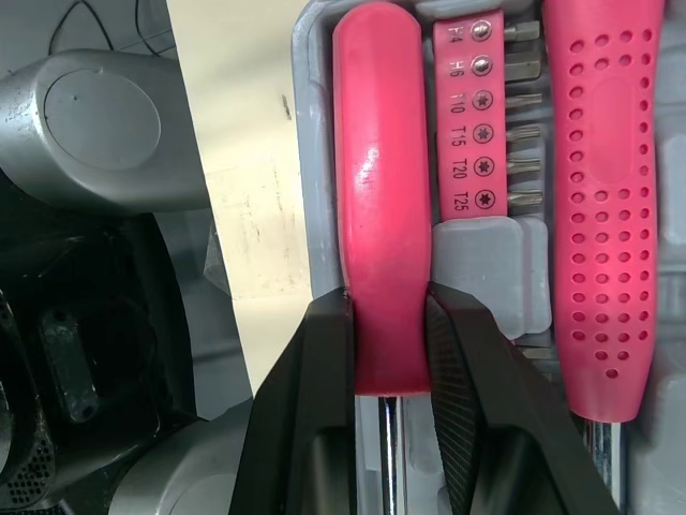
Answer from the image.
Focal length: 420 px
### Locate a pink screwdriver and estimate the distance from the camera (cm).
(381, 193), 8.9cm

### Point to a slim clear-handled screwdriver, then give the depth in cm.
I don't see any slim clear-handled screwdriver in this image.

